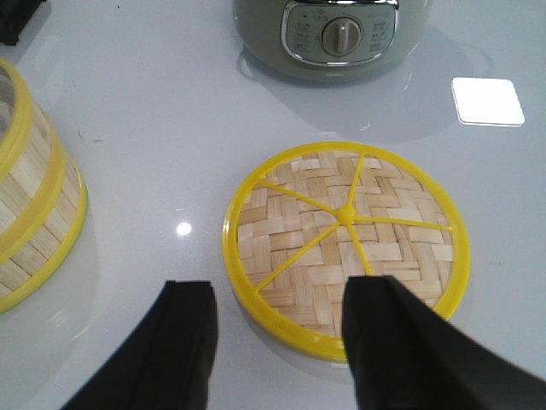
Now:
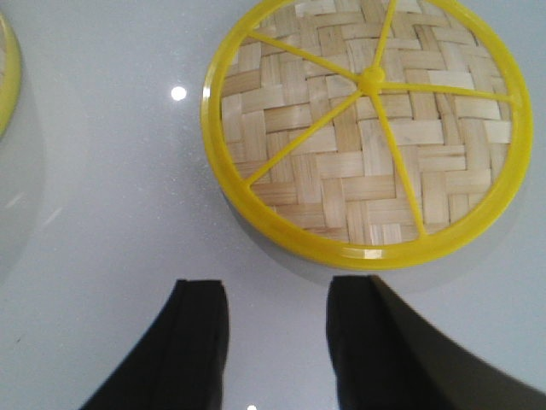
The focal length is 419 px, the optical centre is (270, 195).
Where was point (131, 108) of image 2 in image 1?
[168, 234]
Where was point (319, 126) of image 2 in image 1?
[309, 246]
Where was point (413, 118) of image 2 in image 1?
[378, 241]
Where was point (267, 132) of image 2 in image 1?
[271, 251]
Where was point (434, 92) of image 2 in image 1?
[392, 223]
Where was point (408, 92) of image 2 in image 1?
[373, 223]
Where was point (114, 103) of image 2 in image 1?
[156, 231]
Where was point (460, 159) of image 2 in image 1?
[415, 272]
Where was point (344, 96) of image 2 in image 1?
[327, 225]
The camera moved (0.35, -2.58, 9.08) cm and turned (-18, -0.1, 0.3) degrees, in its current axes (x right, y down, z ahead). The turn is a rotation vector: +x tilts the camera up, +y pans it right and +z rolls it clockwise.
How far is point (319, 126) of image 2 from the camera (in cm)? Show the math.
Same point in image 1: (309, 246)
Lens distortion: small
Without the rotation = (309, 246) rotated by (18, 0.1, -0.3) degrees = (310, 113)
Disparity in y = 113 - 126 = -13 px
Pixels from centre = 113 - 195 = -82 px
Depth = (focal length * move down - pixels from centre * move ahead) / disparity = (419 * (-2.58) - (-82) * 9.08) / (-13) = (-1081.02 - (-744.56)) / (-13) = -336.46 / (-13) = 25.9 cm
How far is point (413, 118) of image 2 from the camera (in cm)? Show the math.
Same point in image 1: (378, 241)
Lens distortion: small
Without the rotation = (378, 241) rotated by (18, 0.1, -0.3) degrees = (380, 107)
Disparity in x = 380 - 413 = -33 px
Pixels from centre = 380 - 270 = 110 px
Depth = (focal length * move right - pixels from centre * move ahead) / disparity = (419 * 0.35 - 110 * 9.08) / (-33) = (146.65 - 998.8) / (-33) = -852.15 / (-33) = 25.8 cm
